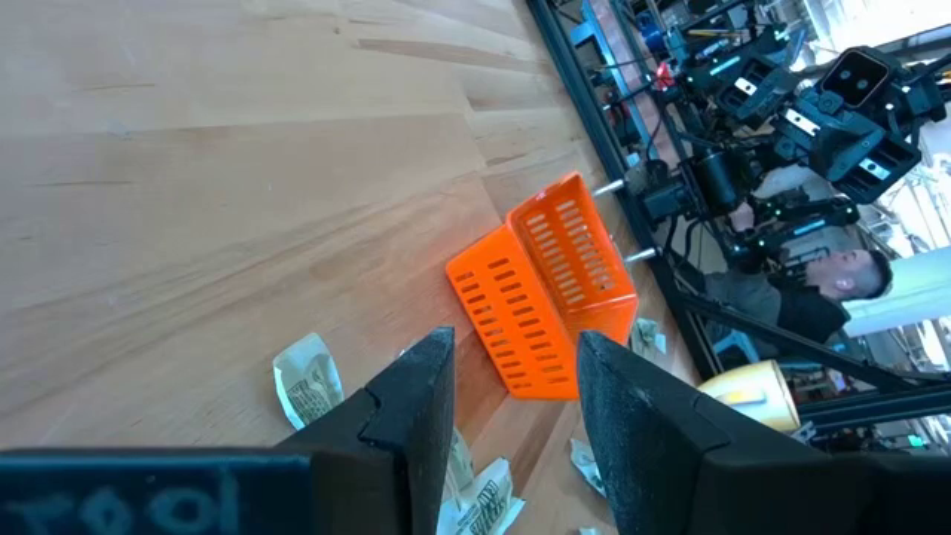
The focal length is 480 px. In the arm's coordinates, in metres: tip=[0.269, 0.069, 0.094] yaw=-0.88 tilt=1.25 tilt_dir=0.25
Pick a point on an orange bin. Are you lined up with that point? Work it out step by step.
Orange bin: pixel (556, 257)
Where the gripper would land if it went straight down: (262, 449)
Error right in the image ~ 0.183 m
Error up in the image ~ 0.196 m
Image right, in the arm's axes = (cos(yaw), sin(yaw)) = (cos(-0.88), sin(-0.88)) = (0.637, -0.771)
Image up, in the arm's axes = (-sin(yaw), cos(yaw)) = (0.771, 0.637)
Move = error right * image right + error up * image up = 0.183 * (0.637, -0.771) + 0.196 * (0.771, 0.637) = (0.268, -0.016) m
New position = tip + move = (0.269, 0.069) + (0.268, -0.016) = (0.537, 0.053) m
Length of the move = sqrt(0.268**2 + (-0.016)**2) = 0.268 m
Lined up (within 0.02 m)? 0.268 >= 0.02, so no
